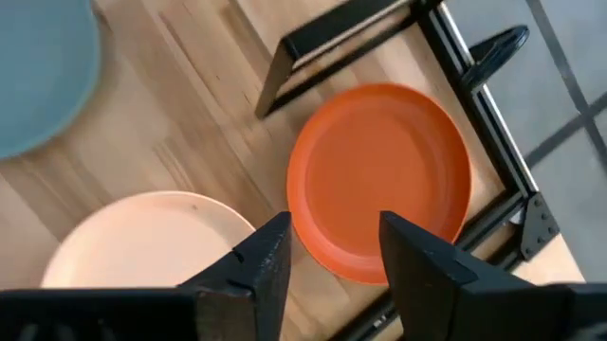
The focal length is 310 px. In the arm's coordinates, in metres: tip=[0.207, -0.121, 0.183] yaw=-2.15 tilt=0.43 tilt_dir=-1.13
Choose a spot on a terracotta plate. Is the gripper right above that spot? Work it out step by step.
Terracotta plate: pixel (380, 180)
Where the gripper would land: (273, 190)
Error right in the picture ≈ 0.113 m
Error up in the picture ≈ 0.008 m
Picture right, in the arm's axes = (cos(yaw), sin(yaw)) = (cos(-2.15), sin(-2.15)) = (-0.547, -0.837)
Picture up, in the arm's axes = (-sin(yaw), cos(yaw)) = (0.837, -0.547)
Move = error right × picture right + error up × picture up = 0.113 × (-0.547, -0.837) + 0.008 × (0.837, -0.547) = (-0.055, -0.099) m
Goal = tip + move = (0.207, -0.121) + (-0.055, -0.099) = (0.152, -0.220) m
Length of the move = √((-0.055)² + (-0.099)²) = 0.113 m
Lined up (within 0.02 m)? 0.113 ≥ 0.02, so no
